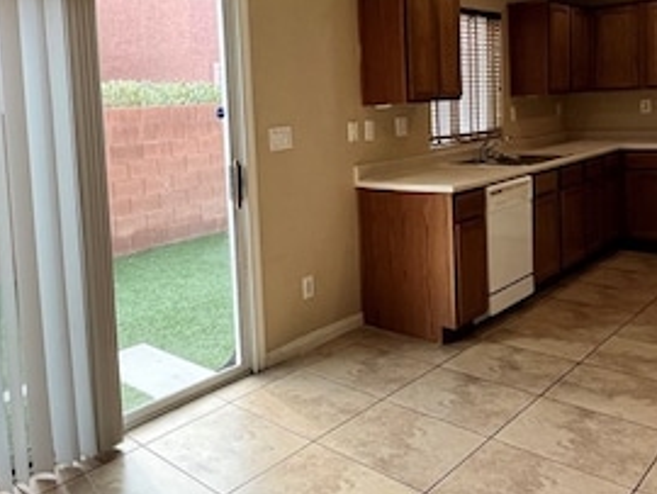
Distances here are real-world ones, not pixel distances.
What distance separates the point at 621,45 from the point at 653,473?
4.40m

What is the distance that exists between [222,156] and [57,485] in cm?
171

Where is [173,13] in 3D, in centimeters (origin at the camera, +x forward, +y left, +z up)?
(300, 83, 125)

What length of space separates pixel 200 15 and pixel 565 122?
4.59 metres

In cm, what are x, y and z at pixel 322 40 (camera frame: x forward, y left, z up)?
(352, 6, 124)

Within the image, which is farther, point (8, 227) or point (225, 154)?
point (225, 154)

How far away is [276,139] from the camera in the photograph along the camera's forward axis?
10.8ft

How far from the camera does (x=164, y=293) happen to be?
14.4ft

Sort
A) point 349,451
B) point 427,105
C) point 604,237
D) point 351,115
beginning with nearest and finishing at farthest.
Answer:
point 349,451 < point 351,115 < point 427,105 < point 604,237

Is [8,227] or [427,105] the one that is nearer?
[8,227]

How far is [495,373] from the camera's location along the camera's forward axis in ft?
11.2

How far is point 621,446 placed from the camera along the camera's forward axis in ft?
9.19

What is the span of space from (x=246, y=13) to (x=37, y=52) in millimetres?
1252

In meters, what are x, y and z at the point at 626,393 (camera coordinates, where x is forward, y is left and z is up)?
(3.24, -1.28, -0.61)

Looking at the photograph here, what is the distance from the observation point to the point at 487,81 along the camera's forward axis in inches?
208

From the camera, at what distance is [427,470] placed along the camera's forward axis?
2.58m

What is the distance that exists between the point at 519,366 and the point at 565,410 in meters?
0.47

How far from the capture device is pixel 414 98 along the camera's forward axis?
12.6ft

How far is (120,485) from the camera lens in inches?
94.1

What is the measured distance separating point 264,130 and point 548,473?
192 centimetres

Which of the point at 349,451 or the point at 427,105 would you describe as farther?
the point at 427,105

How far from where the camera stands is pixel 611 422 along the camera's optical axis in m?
2.98

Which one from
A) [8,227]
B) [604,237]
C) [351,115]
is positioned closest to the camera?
[8,227]
